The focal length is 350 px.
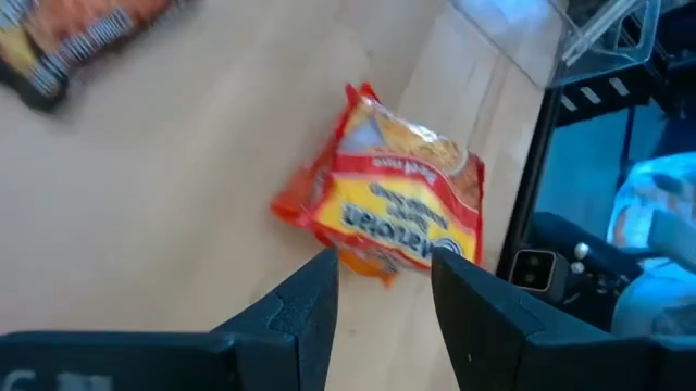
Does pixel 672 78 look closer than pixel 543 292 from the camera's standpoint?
No

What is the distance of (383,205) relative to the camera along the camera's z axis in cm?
24.8

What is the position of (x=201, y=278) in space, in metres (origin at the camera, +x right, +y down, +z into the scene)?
(-0.116, 0.062, 0.272)

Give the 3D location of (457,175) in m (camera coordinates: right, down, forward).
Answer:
(0.083, -0.018, 0.274)

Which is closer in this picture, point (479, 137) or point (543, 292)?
point (543, 292)

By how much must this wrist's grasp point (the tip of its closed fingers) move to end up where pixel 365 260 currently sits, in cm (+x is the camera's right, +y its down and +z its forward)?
(0.1, 2.8, 16.4)

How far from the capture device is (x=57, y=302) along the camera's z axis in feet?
0.747

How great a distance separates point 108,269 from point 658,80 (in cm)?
81.1

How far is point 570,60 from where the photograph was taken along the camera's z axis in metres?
0.472

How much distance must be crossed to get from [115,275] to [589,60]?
559 mm

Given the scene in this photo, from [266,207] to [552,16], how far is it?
0.484 metres

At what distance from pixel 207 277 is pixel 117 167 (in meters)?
0.103

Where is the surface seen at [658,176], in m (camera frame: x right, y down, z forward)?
(1.823, -0.134, 2.064)

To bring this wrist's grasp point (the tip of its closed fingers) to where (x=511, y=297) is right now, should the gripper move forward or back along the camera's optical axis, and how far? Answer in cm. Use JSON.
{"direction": "back", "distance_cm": 3.8}

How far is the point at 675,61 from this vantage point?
23.43 inches

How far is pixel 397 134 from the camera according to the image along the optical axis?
0.274m

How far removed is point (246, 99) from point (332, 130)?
7.8 cm

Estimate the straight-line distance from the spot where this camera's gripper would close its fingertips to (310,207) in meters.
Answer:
0.147

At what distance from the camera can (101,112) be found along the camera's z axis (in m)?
0.249

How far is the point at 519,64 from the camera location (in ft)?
1.475

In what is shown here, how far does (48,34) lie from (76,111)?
0.049 metres

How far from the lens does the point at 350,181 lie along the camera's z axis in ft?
0.830

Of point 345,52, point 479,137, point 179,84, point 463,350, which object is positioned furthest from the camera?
point 479,137

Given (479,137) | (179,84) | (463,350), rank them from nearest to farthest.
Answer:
(463,350), (179,84), (479,137)

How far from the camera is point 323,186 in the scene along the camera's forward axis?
0.257 metres

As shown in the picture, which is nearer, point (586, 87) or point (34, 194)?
point (34, 194)

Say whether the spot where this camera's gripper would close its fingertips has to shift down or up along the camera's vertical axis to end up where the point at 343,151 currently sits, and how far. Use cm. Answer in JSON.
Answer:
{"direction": "up", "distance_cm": 5.5}
